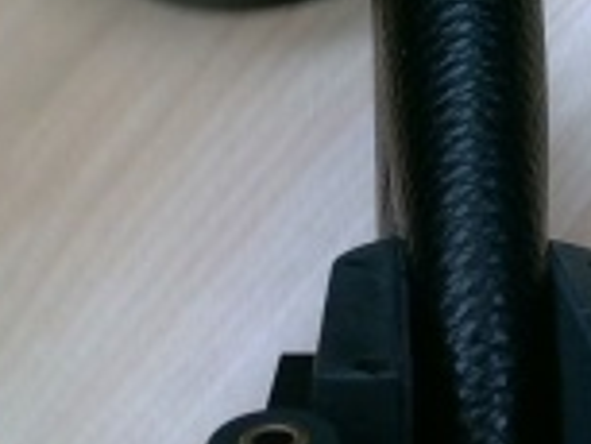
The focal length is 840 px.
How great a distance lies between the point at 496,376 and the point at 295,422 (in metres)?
0.03

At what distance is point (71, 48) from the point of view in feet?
0.86

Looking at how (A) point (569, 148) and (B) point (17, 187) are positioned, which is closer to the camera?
(A) point (569, 148)

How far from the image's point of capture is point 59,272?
0.23 m

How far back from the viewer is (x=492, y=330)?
0.09 meters

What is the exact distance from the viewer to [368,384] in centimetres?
7.7

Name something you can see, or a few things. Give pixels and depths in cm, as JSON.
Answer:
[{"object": "wallet", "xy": [461, 90], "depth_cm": 10.9}]

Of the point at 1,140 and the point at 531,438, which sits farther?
the point at 1,140

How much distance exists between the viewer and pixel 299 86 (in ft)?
0.76

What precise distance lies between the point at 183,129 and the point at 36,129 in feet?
0.15

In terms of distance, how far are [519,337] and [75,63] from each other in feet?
0.65

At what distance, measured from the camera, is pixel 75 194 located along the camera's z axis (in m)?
0.24

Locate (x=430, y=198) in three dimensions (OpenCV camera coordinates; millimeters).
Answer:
(17, -3, 104)

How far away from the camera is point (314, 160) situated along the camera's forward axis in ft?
0.73

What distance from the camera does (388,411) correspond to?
3.02 inches

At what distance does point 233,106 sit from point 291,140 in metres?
0.02

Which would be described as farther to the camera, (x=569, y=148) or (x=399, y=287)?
(x=569, y=148)

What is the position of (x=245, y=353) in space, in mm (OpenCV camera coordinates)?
(-12, 33, 209)
